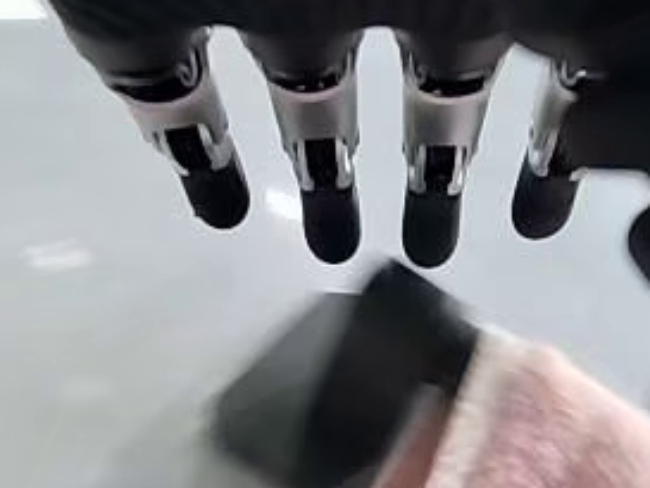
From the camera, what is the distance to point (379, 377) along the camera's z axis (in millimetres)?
203

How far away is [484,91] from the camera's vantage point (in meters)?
0.122

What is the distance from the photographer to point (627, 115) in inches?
2.28

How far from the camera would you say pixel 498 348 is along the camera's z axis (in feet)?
0.567

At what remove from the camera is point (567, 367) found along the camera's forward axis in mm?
173

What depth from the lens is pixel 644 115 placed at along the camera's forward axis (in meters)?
0.057

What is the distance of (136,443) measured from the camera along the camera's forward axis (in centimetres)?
18.9

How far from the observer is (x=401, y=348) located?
0.670ft
